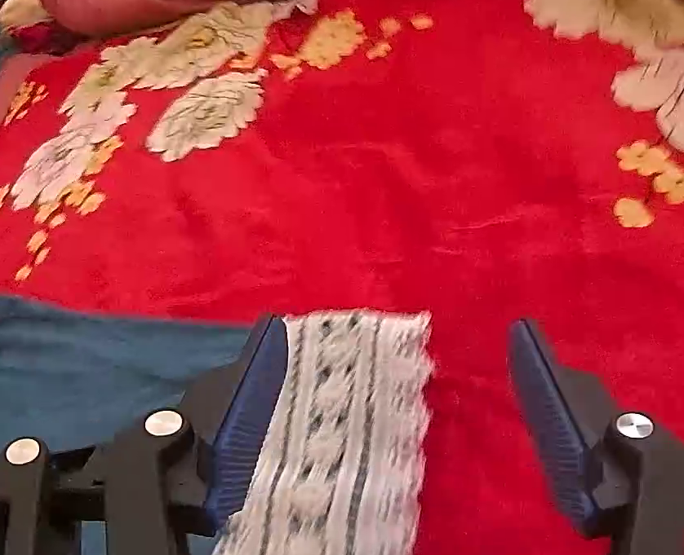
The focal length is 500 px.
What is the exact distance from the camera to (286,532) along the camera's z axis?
0.151 meters

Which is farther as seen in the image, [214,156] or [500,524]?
[214,156]

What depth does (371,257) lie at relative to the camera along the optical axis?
237 mm

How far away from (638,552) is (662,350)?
128 mm

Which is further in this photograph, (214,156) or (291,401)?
(214,156)

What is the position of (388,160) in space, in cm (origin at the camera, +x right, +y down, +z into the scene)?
(2.6, -6.7, 27.8)

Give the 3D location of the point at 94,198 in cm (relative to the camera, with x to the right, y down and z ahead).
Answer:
(-19.9, -5.6, 36.2)

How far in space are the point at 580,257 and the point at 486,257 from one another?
4.1 cm

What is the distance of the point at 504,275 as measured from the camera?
19.9 cm

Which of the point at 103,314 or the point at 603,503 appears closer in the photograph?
the point at 603,503

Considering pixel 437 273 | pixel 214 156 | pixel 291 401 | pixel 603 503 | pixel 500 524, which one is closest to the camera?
pixel 603 503

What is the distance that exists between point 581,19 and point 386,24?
0.161 metres

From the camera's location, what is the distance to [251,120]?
0.357 metres

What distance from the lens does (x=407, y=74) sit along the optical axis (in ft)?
1.065

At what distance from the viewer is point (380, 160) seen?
281mm

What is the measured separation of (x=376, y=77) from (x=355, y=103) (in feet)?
0.095

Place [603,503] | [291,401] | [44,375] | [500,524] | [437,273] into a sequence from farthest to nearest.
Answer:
[44,375], [437,273], [291,401], [500,524], [603,503]

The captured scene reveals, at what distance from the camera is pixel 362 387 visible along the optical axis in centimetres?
16.8

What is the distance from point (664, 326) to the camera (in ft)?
0.507

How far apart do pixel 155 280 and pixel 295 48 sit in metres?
0.249

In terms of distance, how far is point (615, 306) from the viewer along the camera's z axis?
6.59 inches

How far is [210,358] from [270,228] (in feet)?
0.308

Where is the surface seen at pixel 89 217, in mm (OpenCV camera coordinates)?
(-195, -40, 348)
